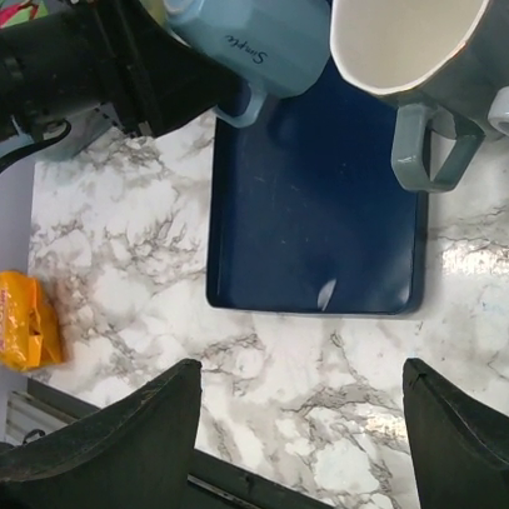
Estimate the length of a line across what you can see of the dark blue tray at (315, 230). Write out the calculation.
Actual size: about 19.2 cm
Edges: (313, 312), (325, 68)
Apparent size = sqrt((325 - 313)^2 + (312 - 68)^2) = 244 px
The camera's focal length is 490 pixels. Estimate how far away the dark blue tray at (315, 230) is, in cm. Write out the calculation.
Depth = focal length * actual size / apparent size = 490 * 19.2 / 244 = 38.6 cm
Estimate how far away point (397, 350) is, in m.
0.33
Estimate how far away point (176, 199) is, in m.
0.51
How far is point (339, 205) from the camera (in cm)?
36.7
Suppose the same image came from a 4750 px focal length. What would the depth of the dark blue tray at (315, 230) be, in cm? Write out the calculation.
Depth = focal length * actual size / apparent size = 4750 * 19.2 / 244 = 373.8 cm
